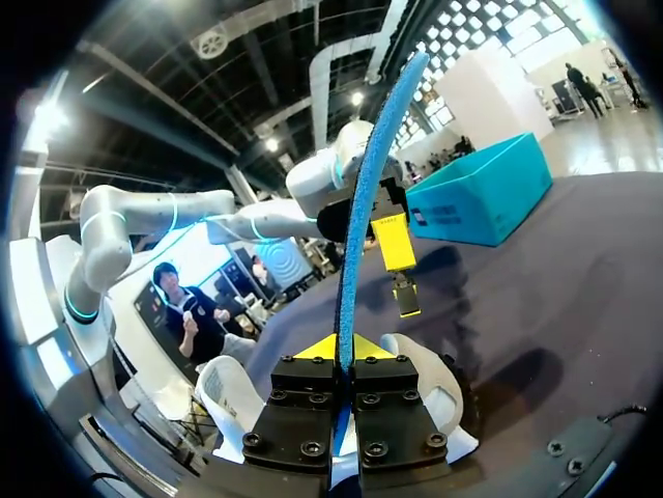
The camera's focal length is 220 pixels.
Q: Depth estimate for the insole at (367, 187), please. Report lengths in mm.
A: 69 millimetres
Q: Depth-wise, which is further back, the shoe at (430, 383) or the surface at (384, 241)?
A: the surface at (384, 241)
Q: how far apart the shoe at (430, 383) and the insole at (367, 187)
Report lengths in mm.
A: 116 millimetres
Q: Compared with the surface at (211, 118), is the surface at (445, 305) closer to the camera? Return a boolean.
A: true
